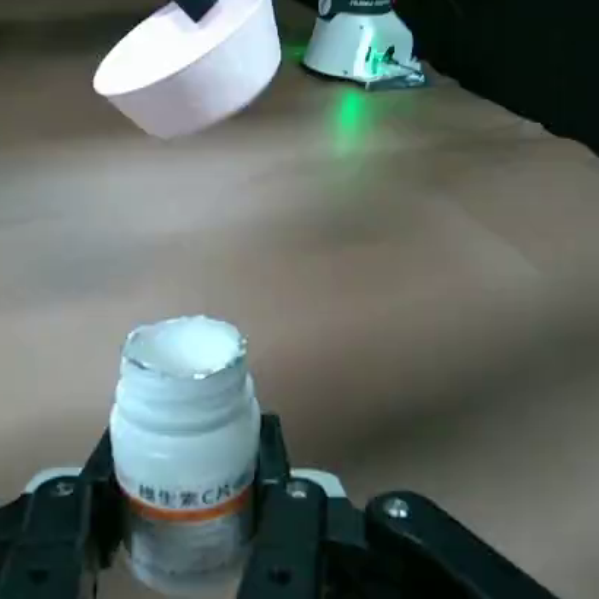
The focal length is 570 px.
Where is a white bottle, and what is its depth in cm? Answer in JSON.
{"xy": [187, 412], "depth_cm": 11.1}
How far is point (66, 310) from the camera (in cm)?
49.3
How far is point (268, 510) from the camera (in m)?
0.102
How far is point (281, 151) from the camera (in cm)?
76.8
